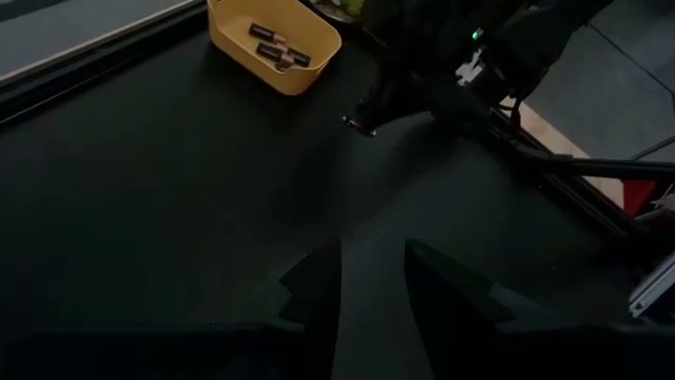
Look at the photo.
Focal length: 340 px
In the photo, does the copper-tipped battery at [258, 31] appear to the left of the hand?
yes
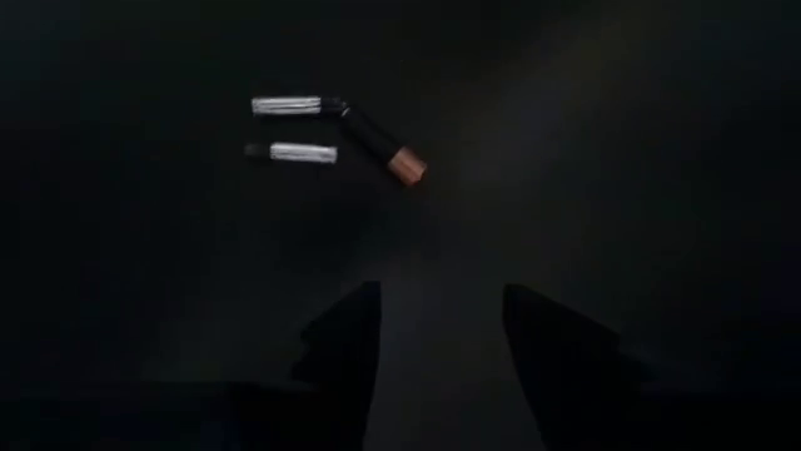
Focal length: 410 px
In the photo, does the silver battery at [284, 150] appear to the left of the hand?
yes
